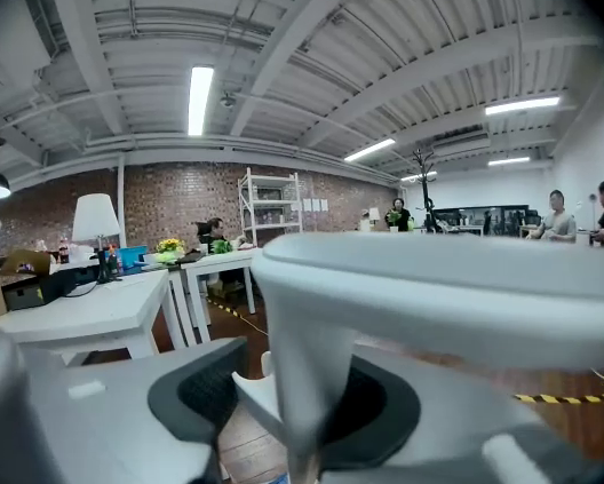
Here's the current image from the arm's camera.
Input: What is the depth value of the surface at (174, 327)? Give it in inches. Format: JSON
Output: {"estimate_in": 25.6}
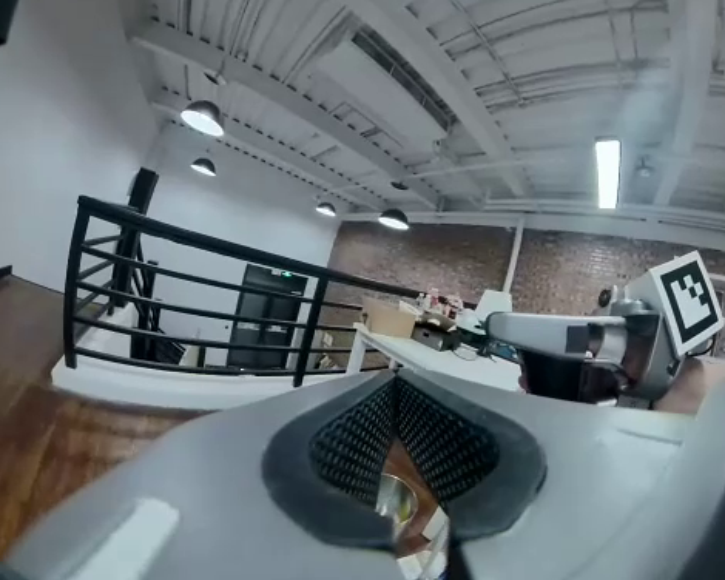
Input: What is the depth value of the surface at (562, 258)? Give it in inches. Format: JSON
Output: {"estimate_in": 104.6}
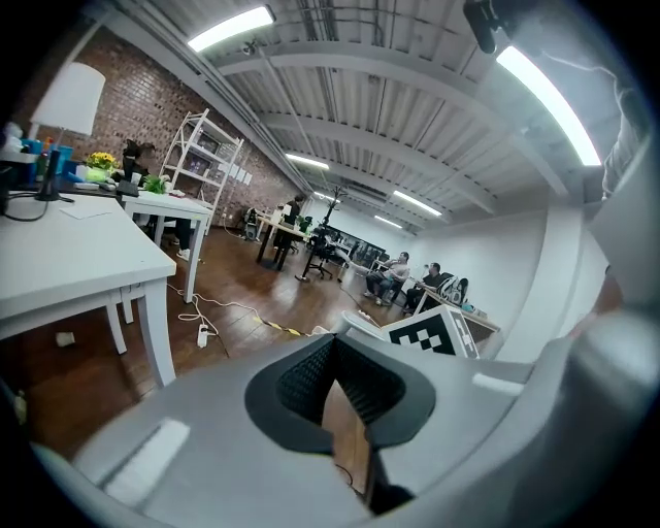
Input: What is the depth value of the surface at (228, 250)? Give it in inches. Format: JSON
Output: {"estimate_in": 98.0}
